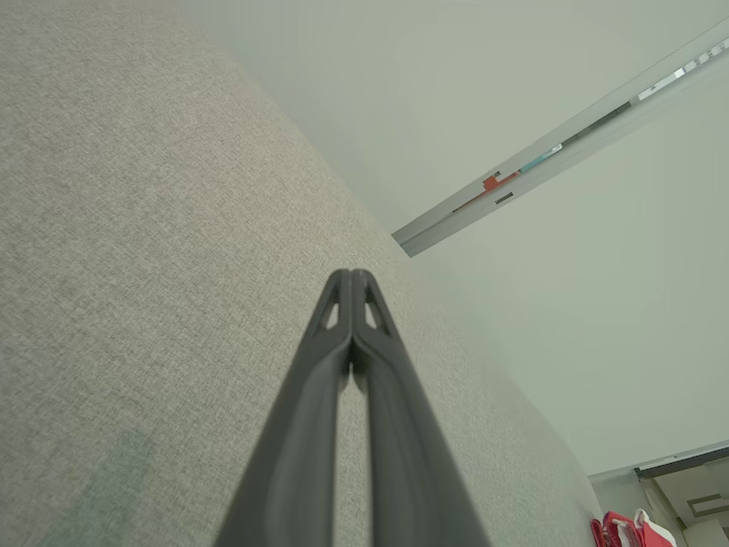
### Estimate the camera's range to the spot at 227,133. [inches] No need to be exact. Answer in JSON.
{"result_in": 11}

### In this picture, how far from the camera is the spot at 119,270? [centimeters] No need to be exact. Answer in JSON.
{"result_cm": 17}

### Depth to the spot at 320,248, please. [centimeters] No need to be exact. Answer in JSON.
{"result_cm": 31}

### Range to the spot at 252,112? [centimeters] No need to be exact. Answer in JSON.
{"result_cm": 34}

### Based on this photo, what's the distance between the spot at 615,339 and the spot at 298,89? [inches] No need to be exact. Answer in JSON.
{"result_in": 35}

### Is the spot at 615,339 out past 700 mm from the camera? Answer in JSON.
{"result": true}

